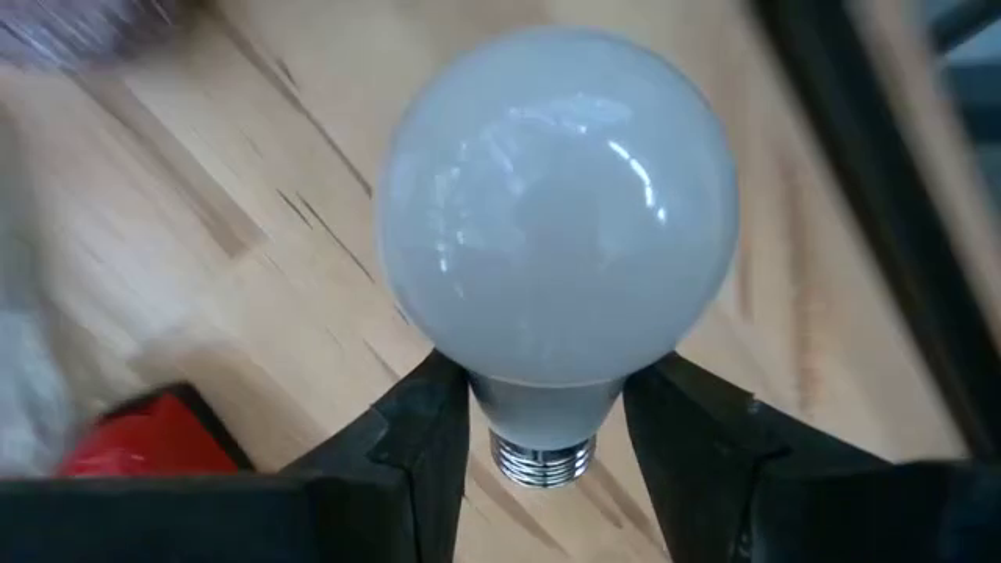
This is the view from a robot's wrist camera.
Operator: Measure the width of the white frosted lightbulb from the image.
A. 3cm
B. 9cm
C. 5cm
D. 17cm
Robot: C
Operator: Camera-to-white frosted lightbulb range?
A. 17cm
B. 11cm
C. 28cm
D. 7cm
Robot: D
